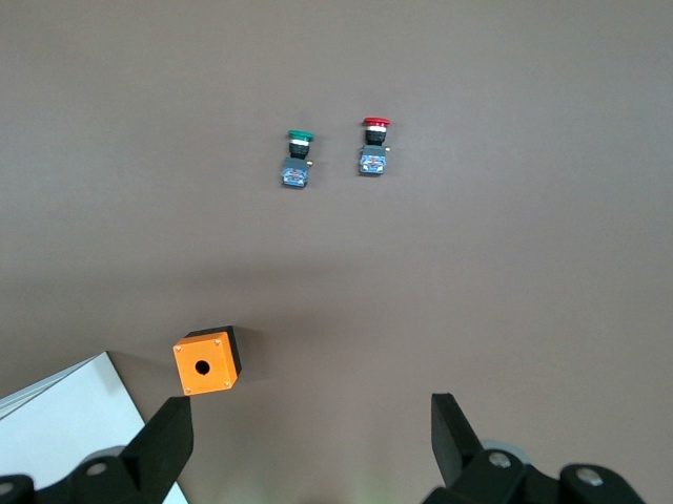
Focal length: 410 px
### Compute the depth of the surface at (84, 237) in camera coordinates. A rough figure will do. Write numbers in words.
six hundred twenty-nine millimetres

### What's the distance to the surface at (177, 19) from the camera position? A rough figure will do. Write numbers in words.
five hundred eighty-two millimetres

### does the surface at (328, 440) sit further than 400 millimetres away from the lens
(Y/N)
Y

